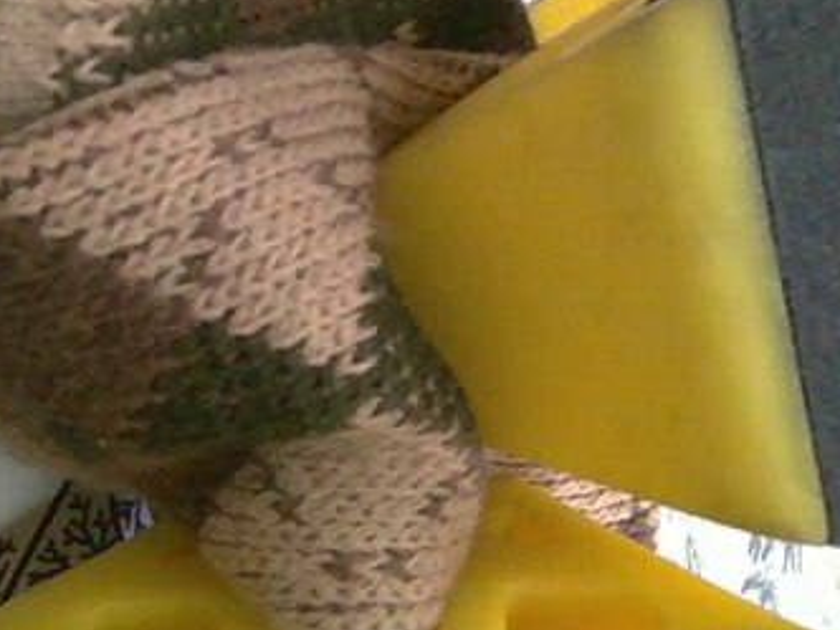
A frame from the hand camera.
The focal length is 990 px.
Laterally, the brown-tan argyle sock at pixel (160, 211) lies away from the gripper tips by 1.2 cm to the left.
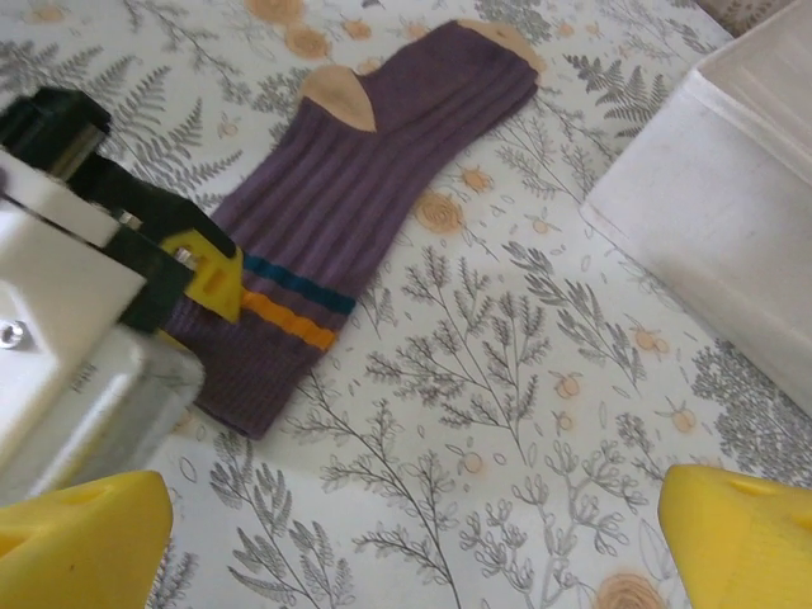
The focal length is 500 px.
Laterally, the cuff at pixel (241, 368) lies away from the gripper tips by 7.3 cm to the left.
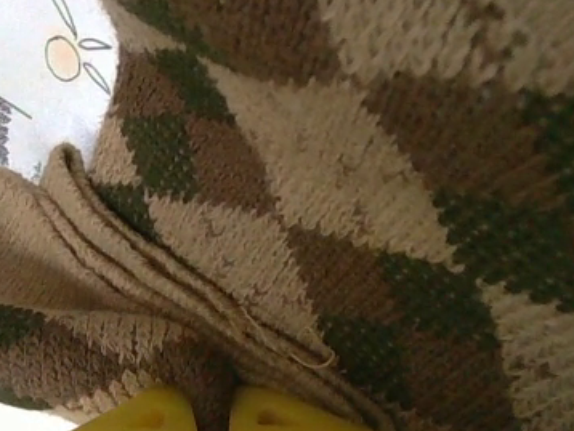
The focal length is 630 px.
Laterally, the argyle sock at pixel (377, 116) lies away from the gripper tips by 1.7 cm to the right.
